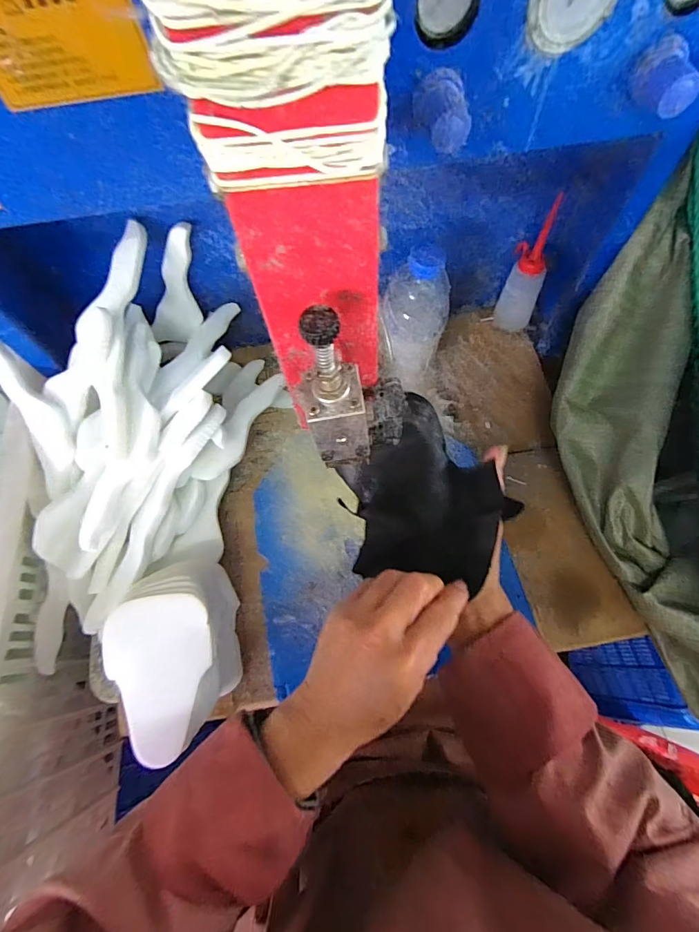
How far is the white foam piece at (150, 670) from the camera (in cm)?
39.8
